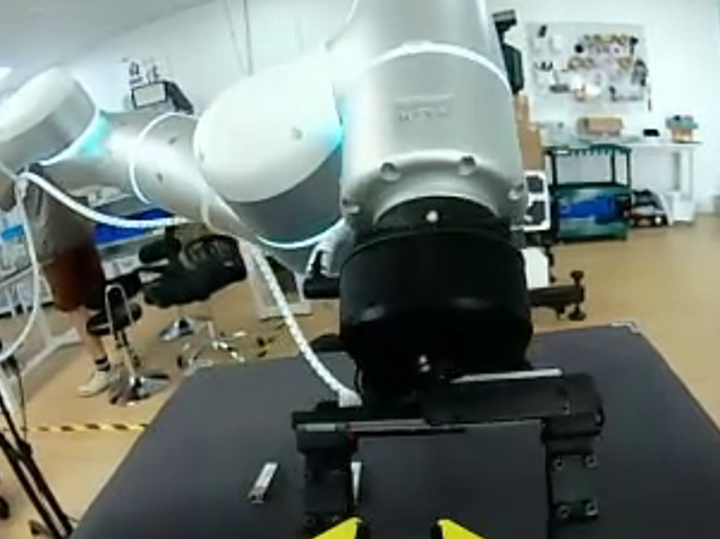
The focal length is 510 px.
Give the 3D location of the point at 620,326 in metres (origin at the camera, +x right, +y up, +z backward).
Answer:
(0.373, -0.075, -0.656)

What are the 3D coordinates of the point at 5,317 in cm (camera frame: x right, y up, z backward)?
(-381.4, -34.4, -443.7)

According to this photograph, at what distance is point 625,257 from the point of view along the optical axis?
3000mm

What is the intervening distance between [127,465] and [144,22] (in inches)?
180.26

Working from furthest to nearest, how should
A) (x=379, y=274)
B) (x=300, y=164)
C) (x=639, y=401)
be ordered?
(x=639, y=401), (x=300, y=164), (x=379, y=274)

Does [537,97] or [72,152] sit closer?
[72,152]

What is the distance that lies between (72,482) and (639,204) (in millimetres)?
4071

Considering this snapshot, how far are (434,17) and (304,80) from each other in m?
0.087

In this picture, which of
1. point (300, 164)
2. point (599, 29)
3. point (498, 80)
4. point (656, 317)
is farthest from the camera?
point (599, 29)

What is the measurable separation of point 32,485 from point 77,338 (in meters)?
2.321

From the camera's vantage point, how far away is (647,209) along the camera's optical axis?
349.7cm

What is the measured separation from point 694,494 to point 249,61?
14.028 feet

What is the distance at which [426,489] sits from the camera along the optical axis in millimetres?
423

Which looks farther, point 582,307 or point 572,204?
point 572,204

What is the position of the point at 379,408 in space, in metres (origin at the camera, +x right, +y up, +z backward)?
(0.008, -0.060, -0.215)

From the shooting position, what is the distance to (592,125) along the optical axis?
3.518m

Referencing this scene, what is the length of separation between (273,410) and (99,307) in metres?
2.056

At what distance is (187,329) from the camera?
9.843 feet

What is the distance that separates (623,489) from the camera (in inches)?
14.34

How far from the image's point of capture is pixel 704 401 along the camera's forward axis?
4.838ft

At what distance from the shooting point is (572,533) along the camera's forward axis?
0.171 metres

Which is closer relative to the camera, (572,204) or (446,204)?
(446,204)

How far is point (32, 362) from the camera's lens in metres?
3.068
